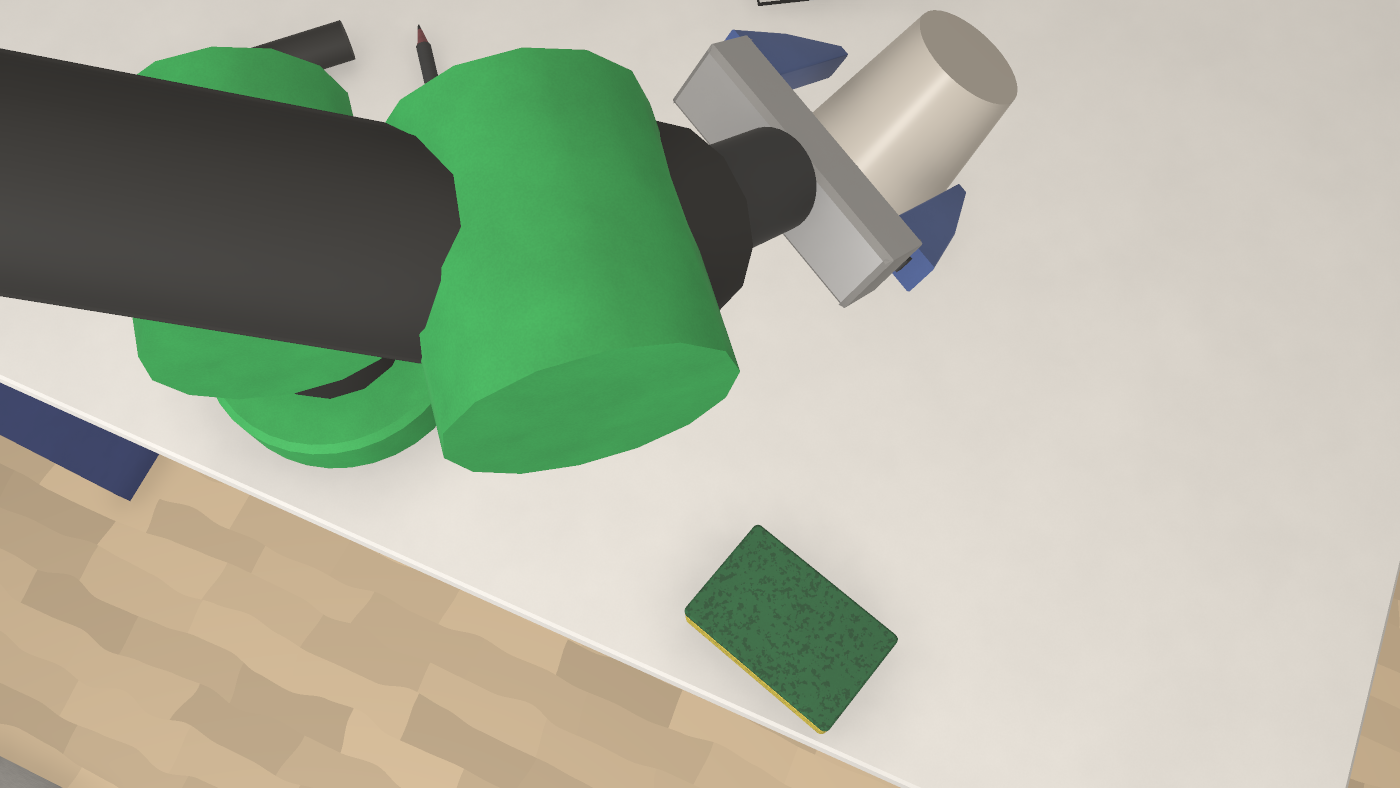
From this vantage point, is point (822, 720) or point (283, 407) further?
point (283, 407)

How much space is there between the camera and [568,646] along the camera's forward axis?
147.9cm

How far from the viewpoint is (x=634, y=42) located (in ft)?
2.39

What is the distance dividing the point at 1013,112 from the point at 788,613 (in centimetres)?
34.4

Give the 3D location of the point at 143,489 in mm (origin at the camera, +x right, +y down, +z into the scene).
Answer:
(-753, 129, 1558)

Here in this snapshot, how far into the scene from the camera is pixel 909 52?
1.889 feet

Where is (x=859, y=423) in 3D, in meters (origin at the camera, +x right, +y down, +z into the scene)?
(0.089, 0.016, 0.641)

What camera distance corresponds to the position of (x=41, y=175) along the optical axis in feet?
1.19

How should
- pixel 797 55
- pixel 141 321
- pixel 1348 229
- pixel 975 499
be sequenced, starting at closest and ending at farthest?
pixel 141 321 < pixel 797 55 < pixel 975 499 < pixel 1348 229

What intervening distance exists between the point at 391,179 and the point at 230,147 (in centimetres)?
5.2

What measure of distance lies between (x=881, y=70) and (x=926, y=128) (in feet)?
0.13

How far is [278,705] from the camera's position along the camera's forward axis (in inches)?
57.46

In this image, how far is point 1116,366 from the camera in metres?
0.65

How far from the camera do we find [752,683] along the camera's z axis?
59.5 cm

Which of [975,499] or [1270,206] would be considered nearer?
[975,499]

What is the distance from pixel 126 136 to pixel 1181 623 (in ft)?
1.75

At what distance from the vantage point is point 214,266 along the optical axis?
0.38 m
